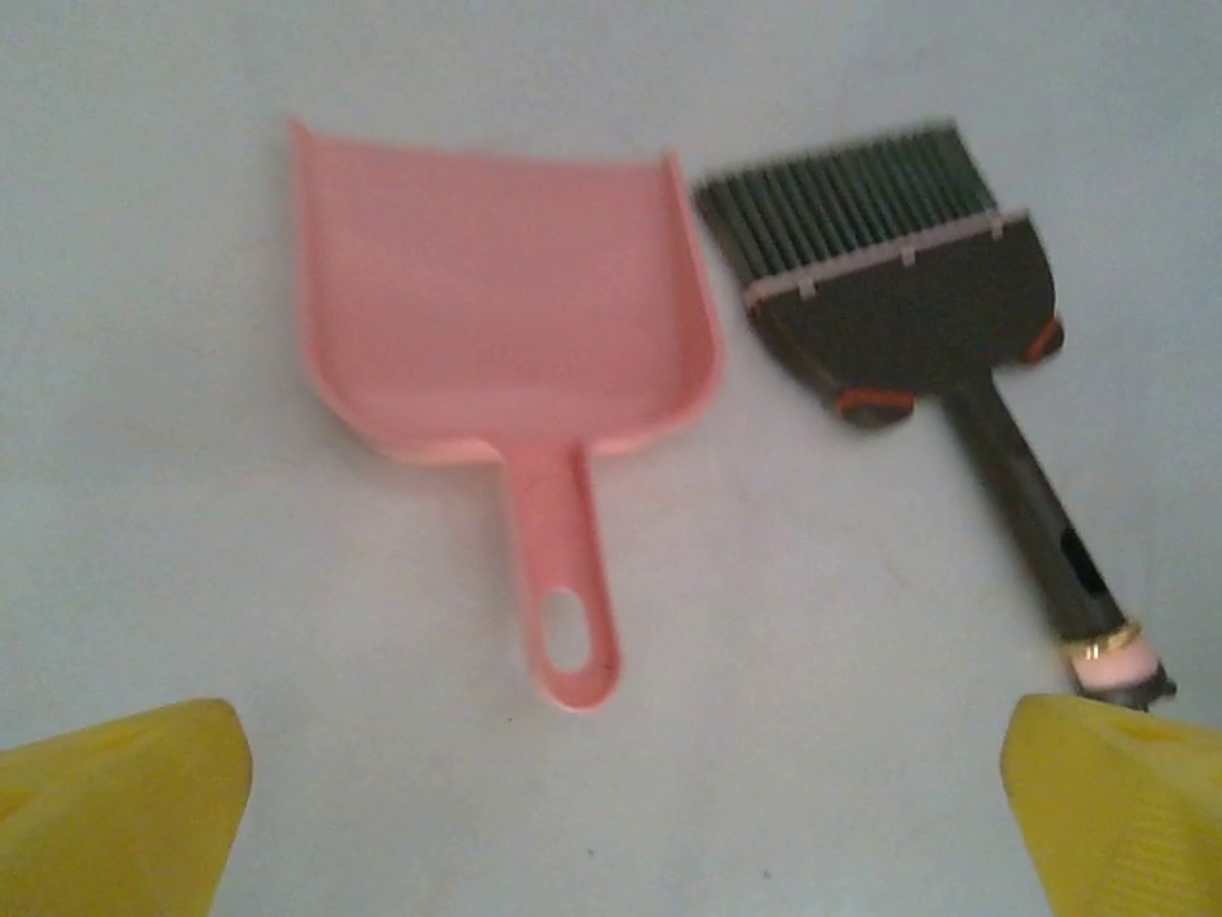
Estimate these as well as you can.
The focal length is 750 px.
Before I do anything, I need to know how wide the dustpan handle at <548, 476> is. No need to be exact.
~1 inch
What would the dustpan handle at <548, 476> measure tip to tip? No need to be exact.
~3 inches
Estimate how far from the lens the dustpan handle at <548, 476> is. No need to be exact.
~9 inches
